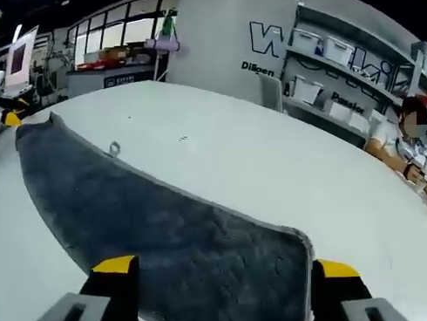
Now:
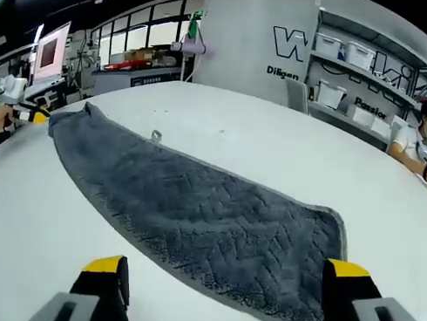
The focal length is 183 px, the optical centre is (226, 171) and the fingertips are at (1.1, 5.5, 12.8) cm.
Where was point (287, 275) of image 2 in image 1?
[244, 310]
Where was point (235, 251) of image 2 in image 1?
[185, 288]
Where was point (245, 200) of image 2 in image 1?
[199, 225]
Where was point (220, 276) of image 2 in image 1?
[169, 316]
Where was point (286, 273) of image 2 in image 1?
[243, 308]
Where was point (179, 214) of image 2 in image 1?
[131, 245]
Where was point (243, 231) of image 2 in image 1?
[194, 264]
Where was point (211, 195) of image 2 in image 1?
[163, 222]
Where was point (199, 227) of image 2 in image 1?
[150, 260]
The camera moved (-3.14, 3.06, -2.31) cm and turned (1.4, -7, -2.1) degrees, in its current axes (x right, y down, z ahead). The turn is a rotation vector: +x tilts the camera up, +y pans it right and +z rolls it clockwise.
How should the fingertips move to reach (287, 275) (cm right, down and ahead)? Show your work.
Same point in image 1: (244, 310)
Lens distortion: too large to triangulate
Depth by eye ≈ 14.3 cm
Right of the camera ≈ 5.7 cm
Down from the camera ≈ 9.6 cm
Offset = (right, down, depth) − fingertips = (5.7, 9.6, 14.3) − (1.1, 5.5, 12.8) = (4.6, 4.1, 1.5) cm
Between the fingers? no
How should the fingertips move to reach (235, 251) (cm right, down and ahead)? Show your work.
Same point in image 1: (185, 288)
Lens distortion: too large to triangulate
Depth by eye ≈ 16.2 cm
Right of the camera ≈ 0.9 cm
Down from the camera ≈ 7.6 cm
Offset = (right, down, depth) − fingertips = (0.9, 7.6, 16.2) − (1.1, 5.5, 12.8) = (-0.2, 2.1, 3.4) cm
Between the fingers? no
